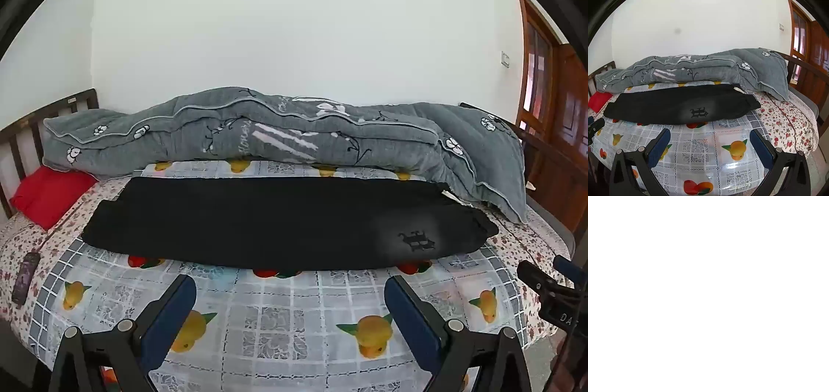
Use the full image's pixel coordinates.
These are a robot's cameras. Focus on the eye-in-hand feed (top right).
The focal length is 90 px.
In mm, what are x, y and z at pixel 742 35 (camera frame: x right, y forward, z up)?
(313, 699, 656)

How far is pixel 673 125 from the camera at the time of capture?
32.9 centimetres

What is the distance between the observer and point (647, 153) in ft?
0.184

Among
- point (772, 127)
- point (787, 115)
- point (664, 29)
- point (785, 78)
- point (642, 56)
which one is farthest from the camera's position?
point (642, 56)

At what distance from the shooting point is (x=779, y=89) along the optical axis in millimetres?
447

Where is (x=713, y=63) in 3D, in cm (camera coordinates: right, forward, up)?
(2.2, 54.3, 24.8)

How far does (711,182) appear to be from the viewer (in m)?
0.183

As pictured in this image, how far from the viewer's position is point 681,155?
23.5 cm

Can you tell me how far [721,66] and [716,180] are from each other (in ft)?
1.892

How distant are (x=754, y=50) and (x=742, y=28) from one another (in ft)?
0.998

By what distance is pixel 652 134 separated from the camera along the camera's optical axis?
285 millimetres

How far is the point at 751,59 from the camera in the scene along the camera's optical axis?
58.0 cm

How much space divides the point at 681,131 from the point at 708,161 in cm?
14.2

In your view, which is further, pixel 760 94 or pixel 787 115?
pixel 760 94

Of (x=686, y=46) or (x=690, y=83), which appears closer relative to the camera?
(x=690, y=83)

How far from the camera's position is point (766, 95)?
1.749ft

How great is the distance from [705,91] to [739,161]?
1.308 ft
